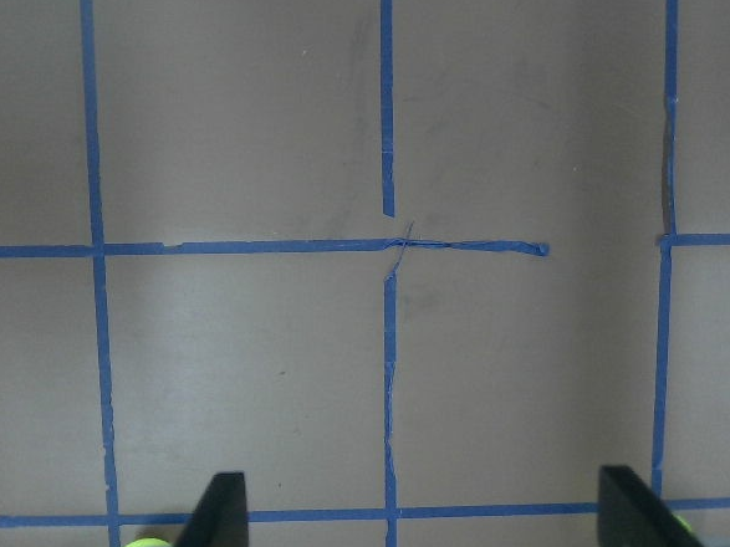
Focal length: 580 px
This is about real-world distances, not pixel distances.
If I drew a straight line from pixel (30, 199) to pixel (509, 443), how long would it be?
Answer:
They're about 457 mm apart.
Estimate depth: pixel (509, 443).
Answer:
506 mm.
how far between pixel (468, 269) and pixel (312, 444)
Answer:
It comes to 203 mm.
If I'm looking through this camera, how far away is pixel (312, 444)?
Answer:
Roughly 504 mm from the viewpoint.
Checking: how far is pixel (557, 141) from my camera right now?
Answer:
Somewhere near 482 mm.
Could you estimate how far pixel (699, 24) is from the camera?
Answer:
474 mm, roughly.
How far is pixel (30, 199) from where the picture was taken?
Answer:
483 mm or so.
